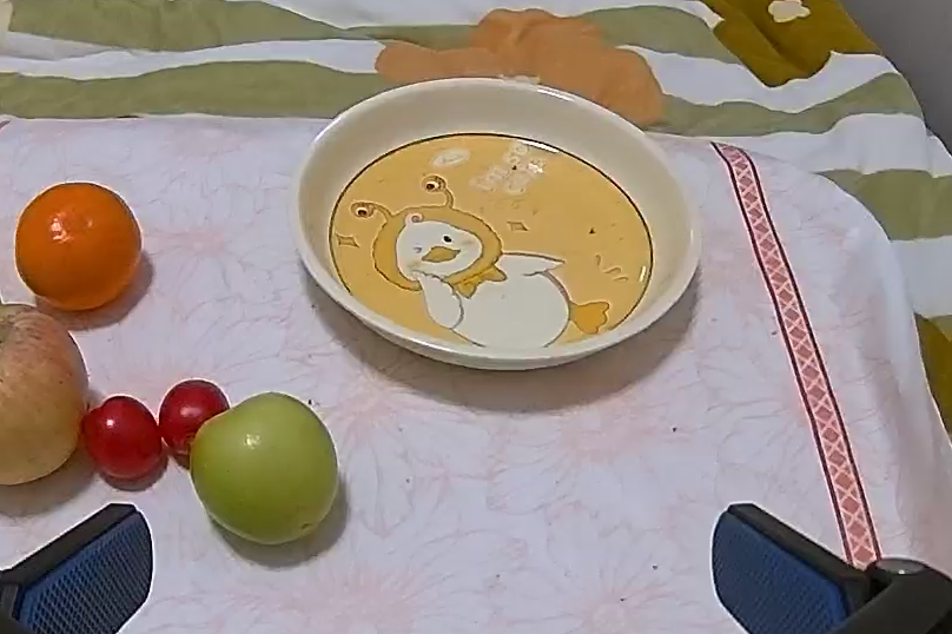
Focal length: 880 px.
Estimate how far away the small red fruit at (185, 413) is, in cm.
36.9
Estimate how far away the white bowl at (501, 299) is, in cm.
43.3
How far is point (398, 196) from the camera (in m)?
0.464
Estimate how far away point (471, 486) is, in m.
0.357
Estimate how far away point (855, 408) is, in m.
0.387
